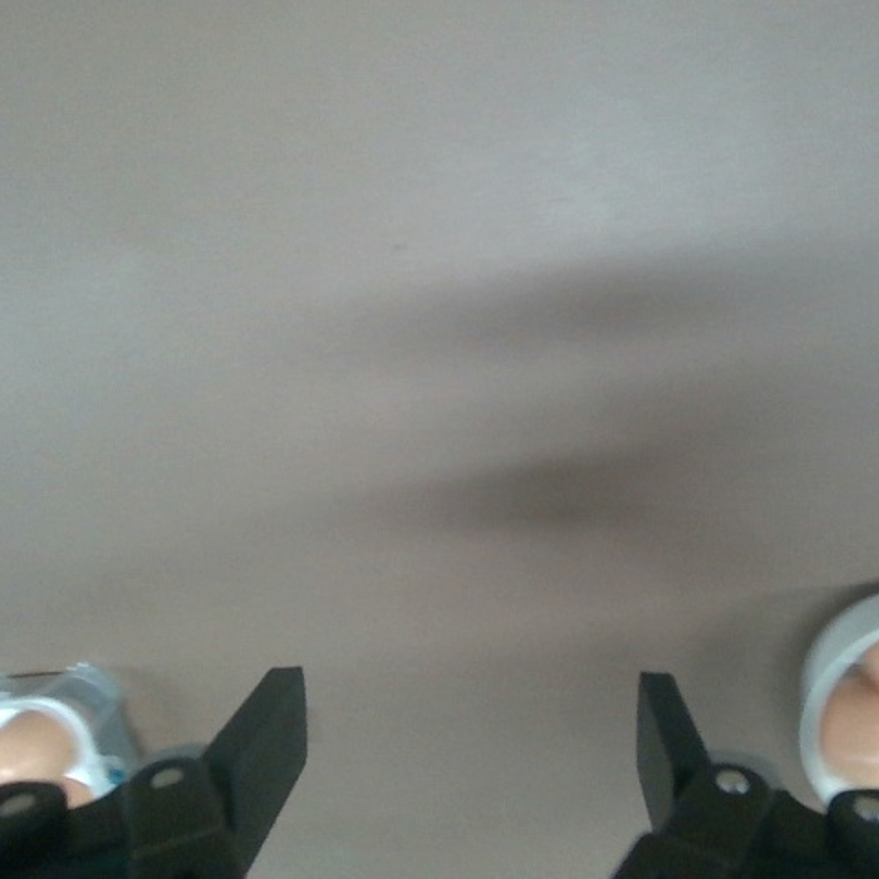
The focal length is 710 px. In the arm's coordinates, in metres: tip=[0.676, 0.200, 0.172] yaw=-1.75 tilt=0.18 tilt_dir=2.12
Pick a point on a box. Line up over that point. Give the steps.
Box: at (94, 704)
Going straight down, the gripper lands at: (546, 482)
Error right in the image ≈ -0.248 m
Error up in the image ≈ -0.130 m
Image right, in the arm's axes = (cos(yaw), sin(yaw)) = (cos(-1.75), sin(-1.75)) = (-0.178, -0.984)
Image up, in the arm's axes = (-sin(yaw), cos(yaw)) = (0.984, -0.178)
Move = error right · image right + error up · image up = -0.248 · (-0.178, -0.984) + (-0.130) · (0.984, -0.178) = (-0.084, 0.267) m
New position = tip + move = (0.676, 0.200) + (-0.084, 0.267) = (0.592, 0.467) m
Distance to move = √((-0.084)² + 0.267²) = 0.280 m
Lined up already (within 0.02 m)? 0.280 ≥ 0.02, so no
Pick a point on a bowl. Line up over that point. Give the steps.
Bowl: at (848, 641)
Going straight down, the gripper lands at: (546, 482)
Error right in the image ≈ 0.132 m
Error up in the image ≈ -0.058 m
Image right, in the arm's axes = (cos(yaw), sin(yaw)) = (cos(-1.75), sin(-1.75)) = (-0.178, -0.984)
Image up, in the arm's axes = (-sin(yaw), cos(yaw)) = (0.984, -0.178)
Move = error right · image right + error up · image up = 0.132 · (-0.178, -0.984) + (-0.058) · (0.984, -0.178) = (-0.081, -0.120) m
New position = tip + move = (0.676, 0.200) + (-0.081, -0.120) = (0.595, 0.080) m
Distance to move = √((-0.081)² + (-0.120)²) = 0.145 m
Lined up already (within 0.02 m)? 0.145 ≥ 0.02, so no
